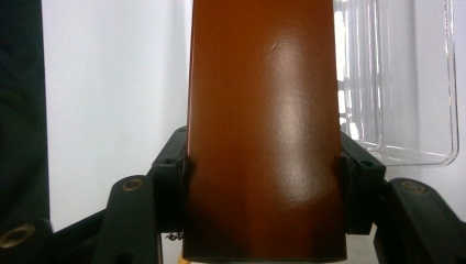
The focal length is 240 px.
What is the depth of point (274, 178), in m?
0.080
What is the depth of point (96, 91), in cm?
23.6
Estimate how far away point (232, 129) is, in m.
0.082
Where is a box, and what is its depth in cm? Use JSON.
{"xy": [264, 132], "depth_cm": 8.1}
